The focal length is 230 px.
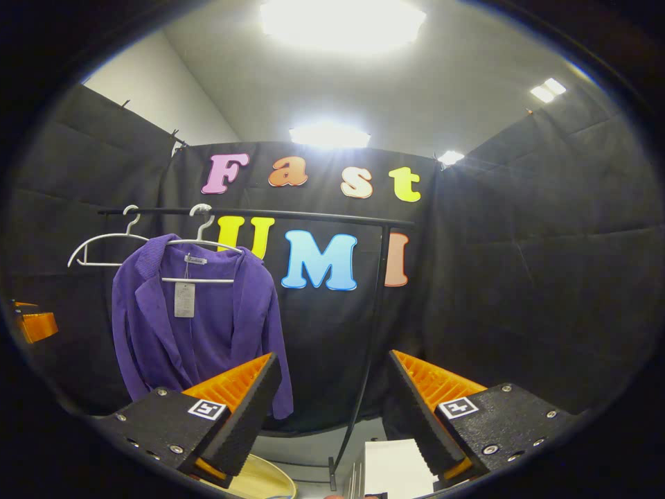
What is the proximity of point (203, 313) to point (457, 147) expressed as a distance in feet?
11.020

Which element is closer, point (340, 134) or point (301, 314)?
point (301, 314)

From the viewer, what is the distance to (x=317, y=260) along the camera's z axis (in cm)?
108.7

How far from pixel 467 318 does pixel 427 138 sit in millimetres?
2684

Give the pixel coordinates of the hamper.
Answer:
(260, 479)

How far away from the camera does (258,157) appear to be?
1.152m

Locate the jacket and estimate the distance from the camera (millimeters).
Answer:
(197, 326), 424 millimeters

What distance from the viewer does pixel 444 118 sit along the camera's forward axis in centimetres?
191.9

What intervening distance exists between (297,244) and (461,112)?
246.3 cm

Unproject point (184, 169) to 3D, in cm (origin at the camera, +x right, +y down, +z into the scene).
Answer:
(-93.1, -57.8, 108.8)

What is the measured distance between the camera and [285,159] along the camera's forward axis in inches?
45.57

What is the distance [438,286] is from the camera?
38.04 inches

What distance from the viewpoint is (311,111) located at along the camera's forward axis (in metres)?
2.097

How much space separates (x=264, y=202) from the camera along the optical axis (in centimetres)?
111.8

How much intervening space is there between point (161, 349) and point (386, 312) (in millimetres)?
976

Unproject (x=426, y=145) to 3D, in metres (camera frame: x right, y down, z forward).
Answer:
(1.281, -1.634, 2.553)

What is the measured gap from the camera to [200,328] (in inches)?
16.89

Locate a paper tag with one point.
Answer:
(184,299)

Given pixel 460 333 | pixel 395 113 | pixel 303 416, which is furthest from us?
pixel 395 113

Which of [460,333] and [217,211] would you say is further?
[460,333]
